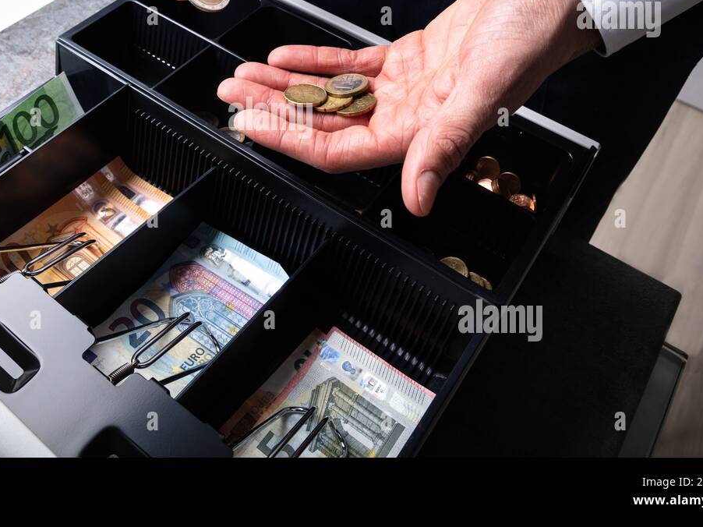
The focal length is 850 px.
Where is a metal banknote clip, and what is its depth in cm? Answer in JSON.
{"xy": [160, 351], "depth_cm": 39.9}
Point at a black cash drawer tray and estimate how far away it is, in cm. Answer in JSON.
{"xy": [230, 196], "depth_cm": 44.1}
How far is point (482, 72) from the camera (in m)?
0.38
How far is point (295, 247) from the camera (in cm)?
42.8
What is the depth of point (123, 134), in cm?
46.8
